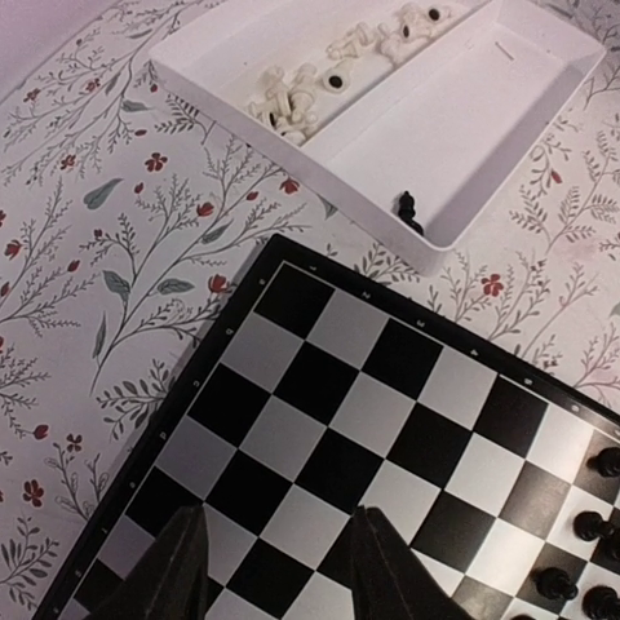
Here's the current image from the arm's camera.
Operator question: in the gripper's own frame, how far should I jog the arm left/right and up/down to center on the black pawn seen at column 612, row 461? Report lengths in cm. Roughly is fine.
Right: 17 centimetres / down: 6 centimetres
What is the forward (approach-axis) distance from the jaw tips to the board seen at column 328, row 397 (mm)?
107 millimetres
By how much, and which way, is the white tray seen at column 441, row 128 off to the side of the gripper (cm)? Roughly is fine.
Right: 11 centimetres
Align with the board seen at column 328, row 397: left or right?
Right
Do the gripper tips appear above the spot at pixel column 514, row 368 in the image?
No
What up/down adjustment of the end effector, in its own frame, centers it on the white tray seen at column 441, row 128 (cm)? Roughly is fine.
Up: 8 centimetres
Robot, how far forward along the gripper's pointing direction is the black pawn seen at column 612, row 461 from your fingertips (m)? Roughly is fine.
0.06 metres
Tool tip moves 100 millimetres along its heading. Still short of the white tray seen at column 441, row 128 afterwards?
Yes
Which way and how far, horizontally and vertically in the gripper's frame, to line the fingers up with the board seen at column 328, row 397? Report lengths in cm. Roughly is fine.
Right: 2 centimetres / down: 4 centimetres
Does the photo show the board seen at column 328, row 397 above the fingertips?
Yes
